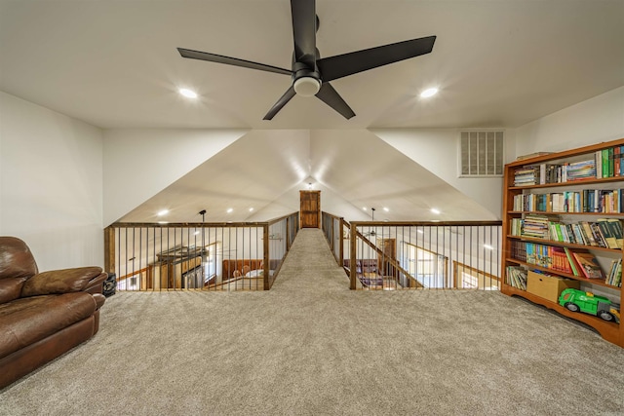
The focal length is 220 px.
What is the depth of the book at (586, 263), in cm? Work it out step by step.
Opposite edges: (573, 252), (603, 278)
Real size ≈ 41.2 cm
Size in the image = √((603 − 573)² + (278 − 252)²) = 40 px
Depth = focal length × real size / size in the image = 220 × 41.2 / 40 = 226.6 cm
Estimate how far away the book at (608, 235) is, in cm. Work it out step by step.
Opposite edges: (610, 219), (610, 248)
Real size ≈ 27.9 cm
Size in the image = 248 − 219 = 29 px
Depth = focal length × real size / size in the image = 220 × 27.9 / 29 = 211.7 cm
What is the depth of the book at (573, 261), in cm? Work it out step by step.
Opposite edges: (567, 248), (578, 276)
Real size ≈ 32.7 cm
Size in the image = √((578 − 567)² + (276 − 248)²) = 30 px
Depth = focal length × real size / size in the image = 220 × 32.7 / 30 = 239.8 cm
